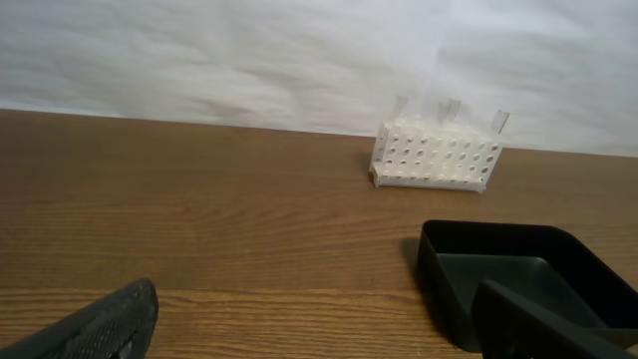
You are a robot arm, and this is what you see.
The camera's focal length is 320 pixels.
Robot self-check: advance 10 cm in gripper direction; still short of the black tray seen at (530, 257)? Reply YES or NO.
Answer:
YES
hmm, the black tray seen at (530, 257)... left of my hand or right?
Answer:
I'd say right.
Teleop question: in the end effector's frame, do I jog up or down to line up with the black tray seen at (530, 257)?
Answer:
Go down.
